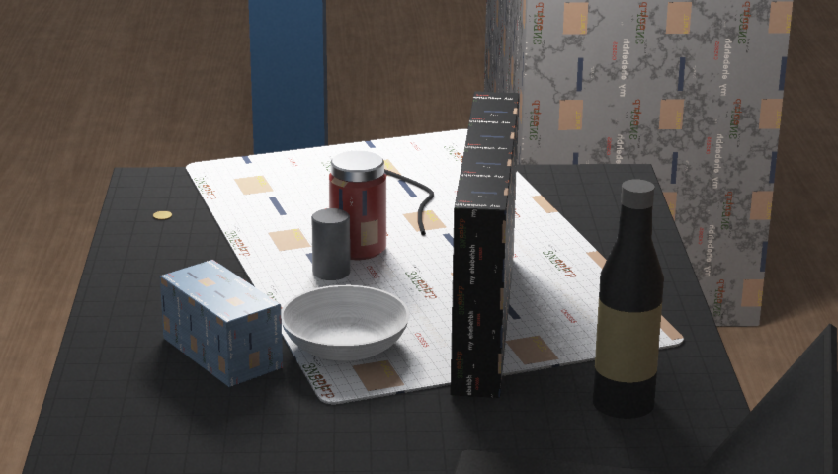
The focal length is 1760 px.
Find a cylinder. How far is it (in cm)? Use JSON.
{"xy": [330, 244], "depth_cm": 191.9}
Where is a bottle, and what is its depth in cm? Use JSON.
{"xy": [629, 311], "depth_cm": 163.7}
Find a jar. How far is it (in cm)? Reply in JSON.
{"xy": [361, 199], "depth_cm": 194.8}
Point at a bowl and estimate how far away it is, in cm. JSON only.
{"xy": [345, 321], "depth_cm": 183.9}
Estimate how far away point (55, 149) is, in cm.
395.6
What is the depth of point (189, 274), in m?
1.794
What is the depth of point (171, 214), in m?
2.094
